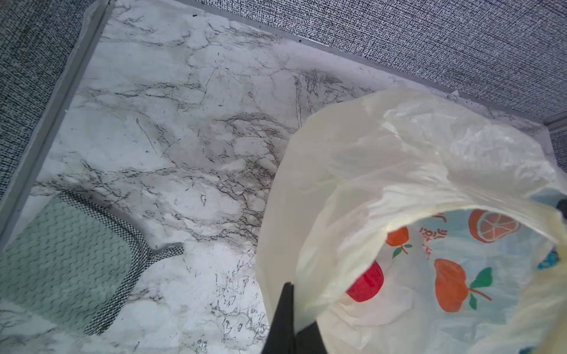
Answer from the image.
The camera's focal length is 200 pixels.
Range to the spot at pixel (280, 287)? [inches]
5.5 in.
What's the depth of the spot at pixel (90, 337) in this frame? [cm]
23.5 cm.
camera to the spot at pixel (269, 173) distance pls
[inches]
13.2 in.
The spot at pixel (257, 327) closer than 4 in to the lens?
No.
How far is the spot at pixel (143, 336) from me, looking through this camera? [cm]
24.7 cm.
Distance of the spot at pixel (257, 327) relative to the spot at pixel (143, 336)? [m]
0.142 m.
